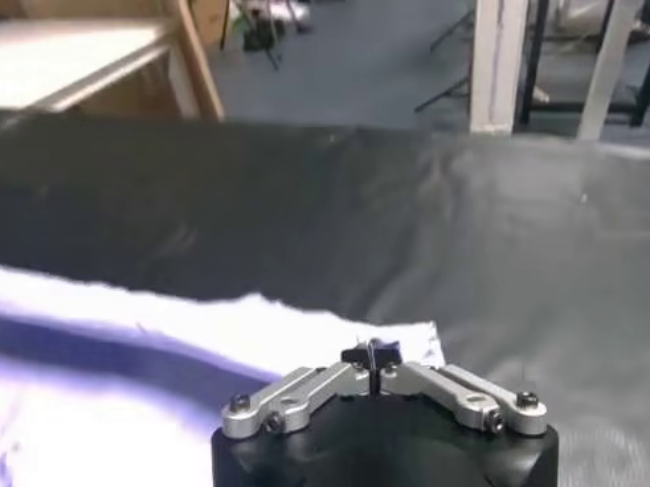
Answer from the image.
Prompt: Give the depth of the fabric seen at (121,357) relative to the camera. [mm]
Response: 310 millimetres.

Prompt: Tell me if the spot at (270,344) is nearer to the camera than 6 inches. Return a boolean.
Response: False

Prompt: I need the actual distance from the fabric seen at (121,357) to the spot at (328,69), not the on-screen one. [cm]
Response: 309.1 centimetres.

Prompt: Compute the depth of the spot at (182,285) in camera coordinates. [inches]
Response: 14.9 inches.

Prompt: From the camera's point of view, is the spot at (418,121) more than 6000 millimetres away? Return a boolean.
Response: False

